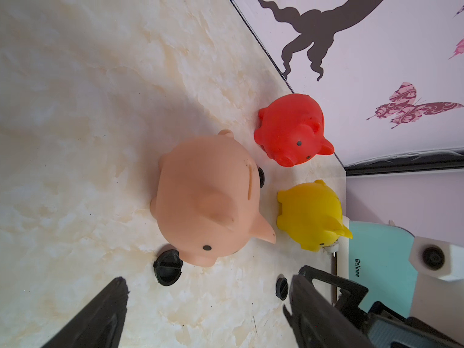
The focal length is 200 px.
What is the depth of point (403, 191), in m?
0.730
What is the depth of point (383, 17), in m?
0.384
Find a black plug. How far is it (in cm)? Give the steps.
Position in the image: (168, 271)
Opposite edges: (161, 253), (175, 282)
Apparent size = √((175 − 161)² + (282 − 253)²) = 32 px
True size ≈ 3.5 cm
Depth = focal length × true size ÷ apparent size = 200 × 3.5 ÷ 32 = 21.9 cm
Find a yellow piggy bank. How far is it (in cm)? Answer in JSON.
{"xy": [310, 215], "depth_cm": 35.3}
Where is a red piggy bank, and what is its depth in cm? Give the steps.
Position in the image: (290, 128)
Opposite edges: (279, 98), (300, 163)
Apparent size = √((300 − 279)² + (163 − 98)²) = 68 px
True size ≈ 11.2 cm
Depth = focal length × true size ÷ apparent size = 200 × 11.2 ÷ 68 = 32.9 cm
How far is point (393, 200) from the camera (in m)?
0.741
